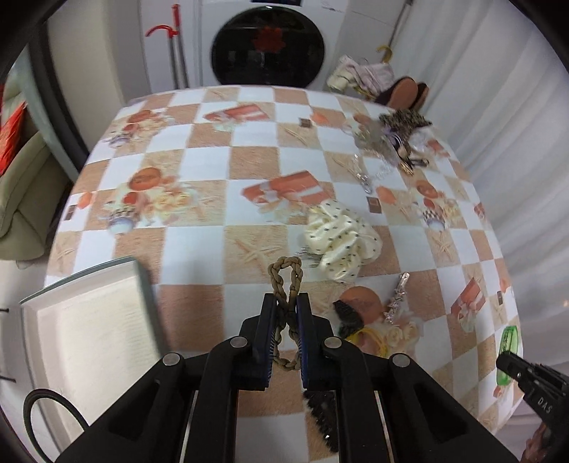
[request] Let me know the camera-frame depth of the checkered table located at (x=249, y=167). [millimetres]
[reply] 266
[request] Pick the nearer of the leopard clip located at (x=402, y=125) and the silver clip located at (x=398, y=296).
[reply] silver clip
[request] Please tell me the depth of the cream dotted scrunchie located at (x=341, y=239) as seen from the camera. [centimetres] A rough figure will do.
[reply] 19
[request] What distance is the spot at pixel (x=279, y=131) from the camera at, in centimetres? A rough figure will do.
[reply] 31
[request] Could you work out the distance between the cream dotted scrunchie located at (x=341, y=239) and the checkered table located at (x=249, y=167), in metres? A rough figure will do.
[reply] 0.16
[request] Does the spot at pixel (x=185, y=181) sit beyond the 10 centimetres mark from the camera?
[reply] Yes
